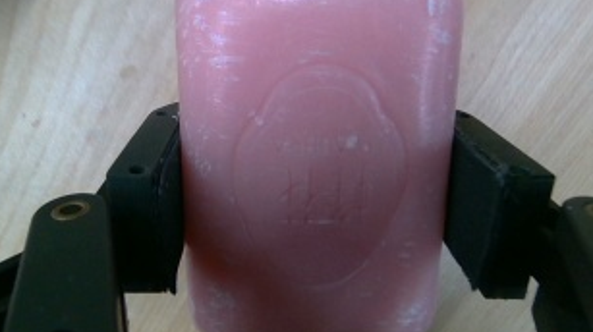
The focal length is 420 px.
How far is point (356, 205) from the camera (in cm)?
6.9
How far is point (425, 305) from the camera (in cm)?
7.8
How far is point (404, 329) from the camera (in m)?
0.078
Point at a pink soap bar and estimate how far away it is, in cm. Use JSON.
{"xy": [319, 45], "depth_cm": 6.3}
